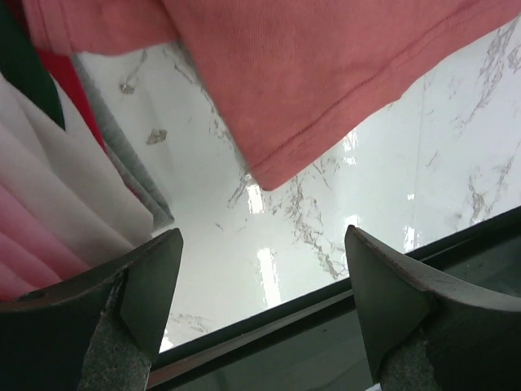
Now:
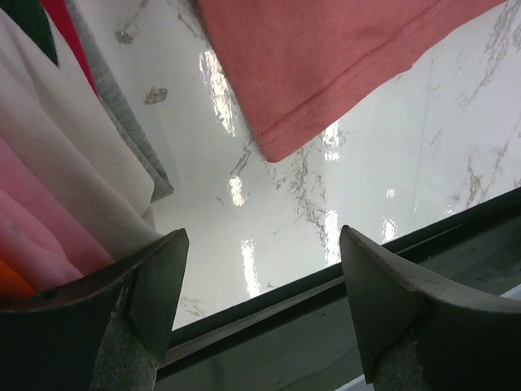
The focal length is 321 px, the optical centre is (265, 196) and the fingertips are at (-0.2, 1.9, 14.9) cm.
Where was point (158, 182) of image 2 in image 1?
[159, 214]
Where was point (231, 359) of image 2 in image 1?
[235, 373]
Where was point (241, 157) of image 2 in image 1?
[237, 187]
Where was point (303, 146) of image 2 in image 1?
[297, 174]
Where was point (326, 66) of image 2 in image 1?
[316, 100]
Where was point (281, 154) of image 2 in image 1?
[276, 183]
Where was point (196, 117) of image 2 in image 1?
[194, 153]
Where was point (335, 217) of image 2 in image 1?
[332, 238]
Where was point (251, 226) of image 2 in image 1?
[250, 249]
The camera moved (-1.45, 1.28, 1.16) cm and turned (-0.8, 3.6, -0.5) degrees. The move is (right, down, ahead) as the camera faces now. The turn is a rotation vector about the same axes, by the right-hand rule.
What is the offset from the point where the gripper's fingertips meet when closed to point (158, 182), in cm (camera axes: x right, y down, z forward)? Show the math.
Same point in image 1: (159, 214)
Lens distortion: small
With the camera's turn undone = (159, 214) rotated by (0.8, -3.6, 0.5) degrees = (136, 209)
Disparity in y = 209 - 182 = 27 px
Pixels from centre = 209 - 196 = 13 px
Depth = (focal length * move down - pixels from centre * move ahead) / disparity = (321 * 1.28 - 13 * 1.16) / 27 = (410.88 - 15.08) / 27 = 395.8 / 27 = 14.7 cm
Right of the camera = (x - centre x) * depth / focal length = (158 - 265) * 14.7 / 321 = -4.9 cm
Down from the camera = (y - centre y) * depth / focal length = (182 - 196) * 14.7 / 321 = -0.6 cm
Offset = (right, down, depth) - fingertips = (-4.9, -0.6, 14.7) - (-0.2, 1.9, 14.9) = (-4.7, -2.5, -0.2) cm
If I closed now, would that point be between the fingertips? no
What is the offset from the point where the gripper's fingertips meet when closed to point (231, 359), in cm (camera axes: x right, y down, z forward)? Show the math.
Same point in image 1: (235, 373)
Lens distortion: small
With the camera's turn undone = (235, 373) rotated by (0.8, -3.6, 0.5) degrees = (213, 368)
Disparity in x = 213 - 231 = -18 px
Pixels from centre = 213 - 265 = -52 px
Depth = (focal length * move right - pixels from centre * move ahead) / disparity = (321 * (-1.45) - (-52) * 1.16) / (-18) = (-465.45 - (-60.32)) / (-18) = -405.13 / (-18) = 22.5 cm
Right of the camera = (x - centre x) * depth / focal length = (231 - 265) * 22.5 / 321 = -2.4 cm
Down from the camera = (y - centre y) * depth / focal length = (359 - 196) * 22.5 / 321 = 11.4 cm
Offset = (right, down, depth) - fingertips = (-2.4, 11.4, 22.5) - (-0.2, 1.9, 14.9) = (-2.2, 9.5, 7.6) cm
If I closed now, would that point be between the fingertips? no
